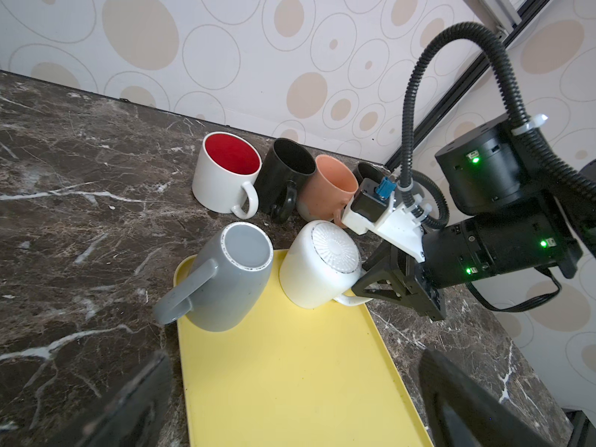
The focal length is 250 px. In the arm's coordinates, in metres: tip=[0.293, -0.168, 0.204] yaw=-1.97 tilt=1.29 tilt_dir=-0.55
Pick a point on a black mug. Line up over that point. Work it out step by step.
Black mug: pixel (288, 170)
Spot straight below the gripper: (192, 439)
Error right in the picture: about 0.042 m
Error up in the picture: about 0.284 m
Picture right, in the arm's axes = (cos(yaw), sin(yaw)) = (cos(-1.97), sin(-1.97)) = (-0.389, -0.921)
Picture up, in the arm's axes = (-sin(yaw), cos(yaw)) = (0.921, -0.389)
Move = error right * picture right + error up * picture up = 0.042 * (-0.389, -0.921) + 0.284 * (0.921, -0.389) = (0.245, -0.149) m
New position = tip + move = (0.293, -0.168) + (0.245, -0.149) = (0.538, -0.317) m
Length of the move = sqrt(0.245^2 + (-0.149)^2) = 0.287 m
Lined up already (within 0.02 m)? 0.287 >= 0.02, so no
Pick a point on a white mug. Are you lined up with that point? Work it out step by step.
White mug: pixel (320, 270)
Spot straight below the gripper: (192, 439)
Error right in the picture: about 0.095 m
Error up in the picture: about 0.143 m
Picture right, in the arm's axes = (cos(yaw), sin(yaw)) = (cos(-1.97), sin(-1.97)) = (-0.389, -0.921)
Picture up, in the arm's axes = (-sin(yaw), cos(yaw)) = (0.921, -0.389)
Move = error right * picture right + error up * picture up = 0.095 * (-0.389, -0.921) + 0.143 * (0.921, -0.389) = (0.095, -0.143) m
New position = tip + move = (0.293, -0.168) + (0.095, -0.143) = (0.388, -0.311) m
Length of the move = sqrt(0.095^2 + (-0.143)^2) = 0.172 m
Lined up (within 0.02 m)? 0.172 >= 0.02, so no
